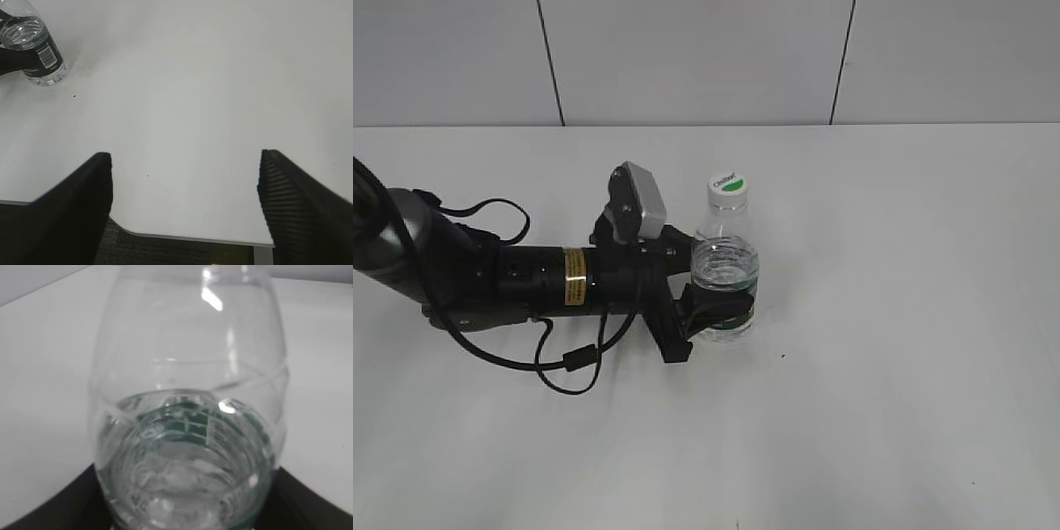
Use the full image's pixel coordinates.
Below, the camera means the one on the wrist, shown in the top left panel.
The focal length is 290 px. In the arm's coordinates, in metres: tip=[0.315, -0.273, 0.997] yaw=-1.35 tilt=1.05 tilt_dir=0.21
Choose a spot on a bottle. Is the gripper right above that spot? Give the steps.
Bottle: at (32, 47)
Going straight down, the gripper lands at: (182, 264)
Gap right in the picture ≈ -0.202 m
Gap up in the picture ≈ 0.259 m
Picture right, in the arm's axes = (cos(yaw), sin(yaw)) = (cos(-1.35), sin(-1.35)) = (0.219, -0.976)
Picture up, in the arm's axes = (-sin(yaw), cos(yaw)) = (0.976, 0.219)
Move = gap right * picture right + gap up * picture up = -0.202 * (0.219, -0.976) + 0.259 * (0.976, 0.219) = (0.209, 0.254) m
Goal = tip + move = (0.315, -0.273) + (0.209, 0.254) = (0.524, -0.019) m
Length of the move = sqrt(0.209^2 + 0.254^2) = 0.329 m
Lined up (within 0.02 m)? 0.329 >= 0.02, so no
